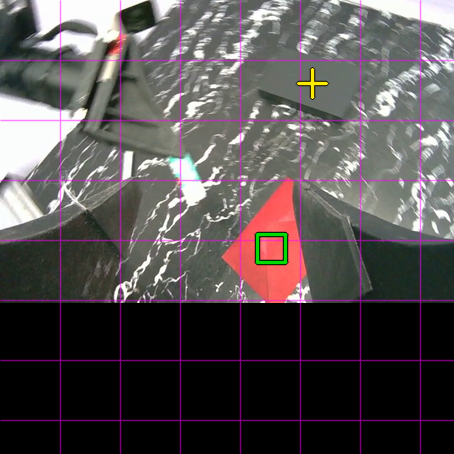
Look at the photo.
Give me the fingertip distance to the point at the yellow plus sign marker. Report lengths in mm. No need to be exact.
386 millimeters
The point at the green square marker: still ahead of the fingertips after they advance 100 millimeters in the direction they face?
no
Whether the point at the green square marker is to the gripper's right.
yes
